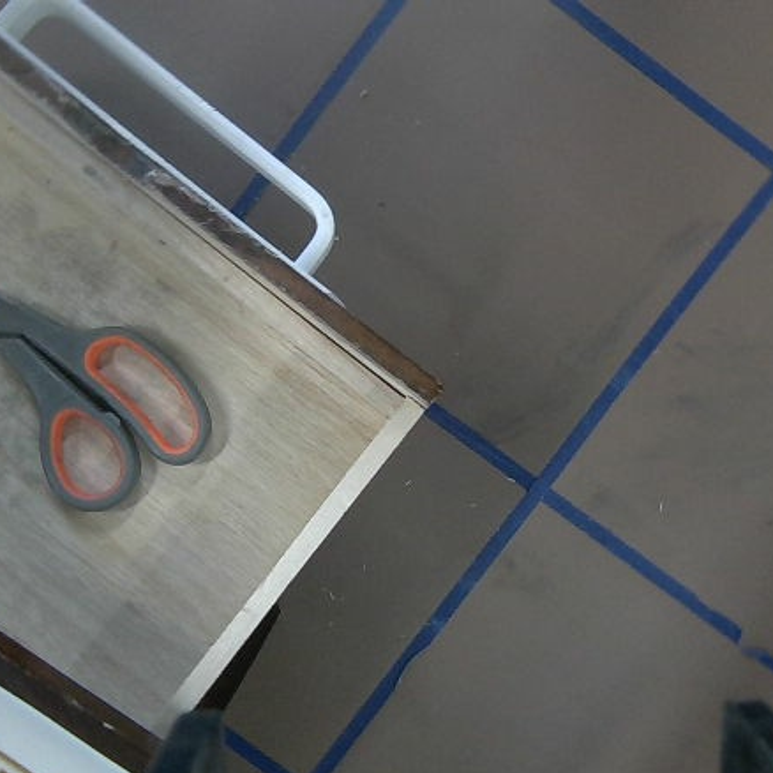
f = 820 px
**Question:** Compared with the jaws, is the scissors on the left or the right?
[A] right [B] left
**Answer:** [B] left

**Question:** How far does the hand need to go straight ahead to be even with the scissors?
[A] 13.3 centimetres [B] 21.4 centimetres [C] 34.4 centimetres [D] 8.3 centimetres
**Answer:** [B] 21.4 centimetres

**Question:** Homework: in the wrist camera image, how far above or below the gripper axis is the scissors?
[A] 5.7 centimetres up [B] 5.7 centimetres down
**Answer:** [A] 5.7 centimetres up

